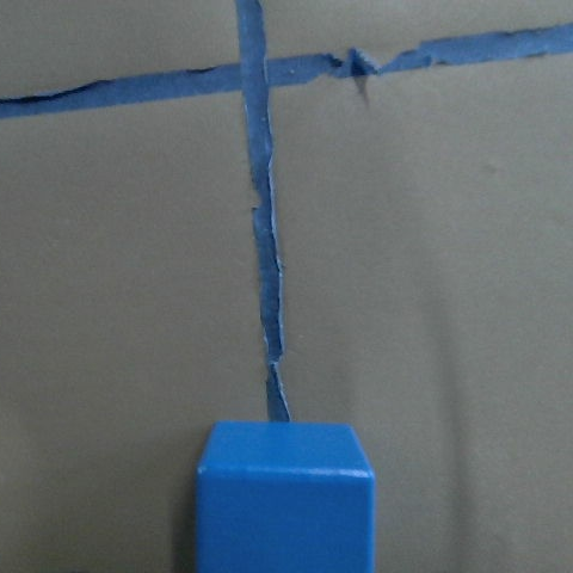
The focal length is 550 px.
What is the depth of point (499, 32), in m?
0.193
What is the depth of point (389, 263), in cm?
19.9
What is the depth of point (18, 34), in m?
0.210
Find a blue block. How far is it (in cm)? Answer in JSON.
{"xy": [284, 486], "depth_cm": 15.4}
